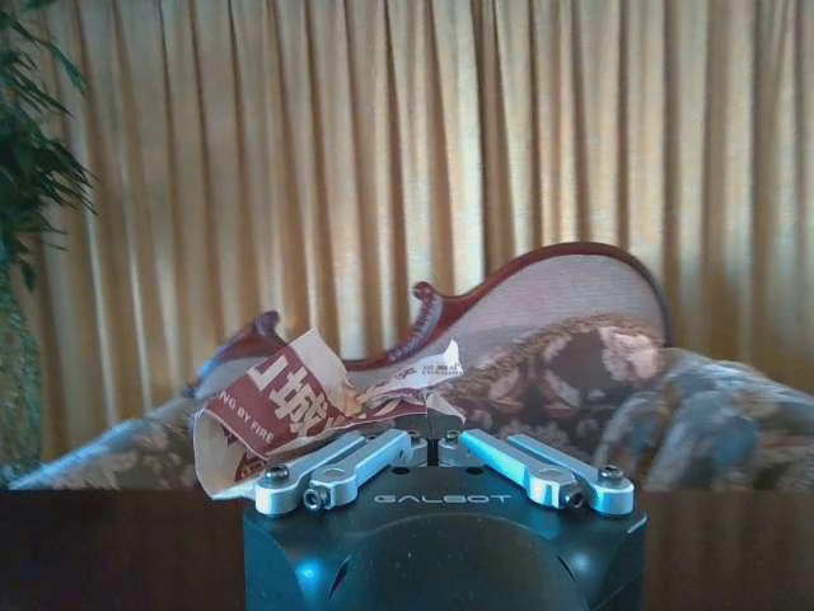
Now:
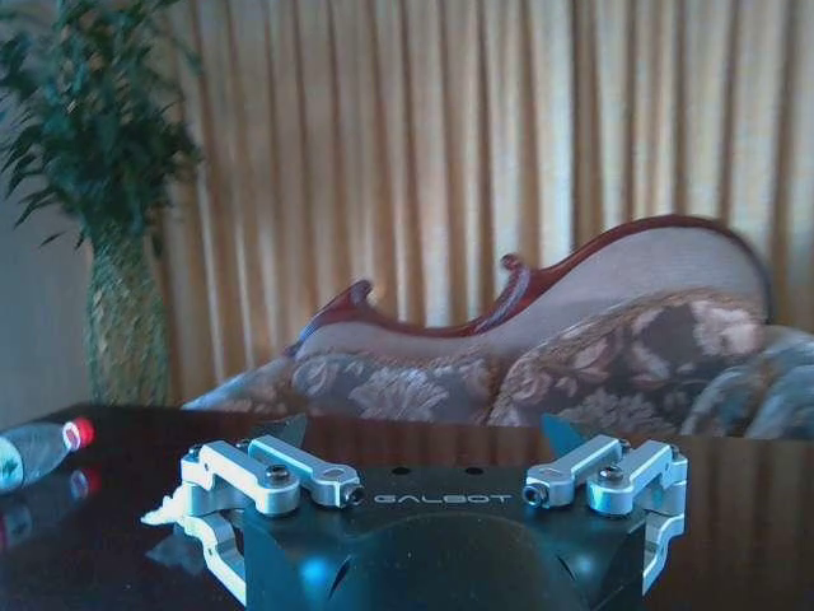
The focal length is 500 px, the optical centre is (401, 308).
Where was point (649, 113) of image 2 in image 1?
[551, 144]
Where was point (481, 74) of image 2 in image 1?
[390, 100]
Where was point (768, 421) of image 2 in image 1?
[676, 451]
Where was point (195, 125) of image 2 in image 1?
[79, 142]
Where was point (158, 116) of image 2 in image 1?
[28, 130]
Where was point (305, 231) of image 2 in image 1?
[208, 258]
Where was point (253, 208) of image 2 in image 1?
[149, 233]
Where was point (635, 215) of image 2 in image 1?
[542, 242]
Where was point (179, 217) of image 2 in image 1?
[62, 243]
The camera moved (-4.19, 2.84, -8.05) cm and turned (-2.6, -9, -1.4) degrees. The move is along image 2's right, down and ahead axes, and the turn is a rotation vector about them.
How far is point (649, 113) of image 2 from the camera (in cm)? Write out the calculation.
Match in image 1: (551, 144)
Lens distortion: small
Corrected for the turn = (551, 144) rotated by (2.6, 9, 1.4) degrees = (650, 112)
Shift in x = 650 − 649 = 1 px, too small to triangulate
Depth ≈ 209.8 cm
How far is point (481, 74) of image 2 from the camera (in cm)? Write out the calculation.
Match in image 1: (390, 100)
Lens distortion: small
Corrected for the turn = (390, 100) rotated by (2.6, 9, 1.4) degrees = (475, 71)
Shift in x = 475 − 481 = -6 px, too small to triangulate
Depth ≈ 221.3 cm
